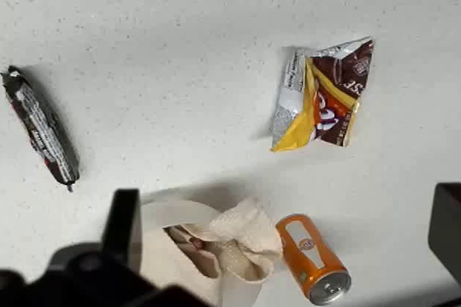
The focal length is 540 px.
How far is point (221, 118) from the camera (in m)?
0.57
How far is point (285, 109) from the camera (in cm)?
56.1
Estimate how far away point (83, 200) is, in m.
0.58
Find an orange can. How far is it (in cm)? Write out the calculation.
Position in the image: (319, 272)
Edge pixels: (281, 219), (337, 298)
Span in pixels = √((337 - 281)² + (298 - 219)²) = 97 px
Actual span ≈ 11.2 cm
Depth = focal length · actual span / span in pixels = 540 · 11.2 / 97 = 62.4 cm
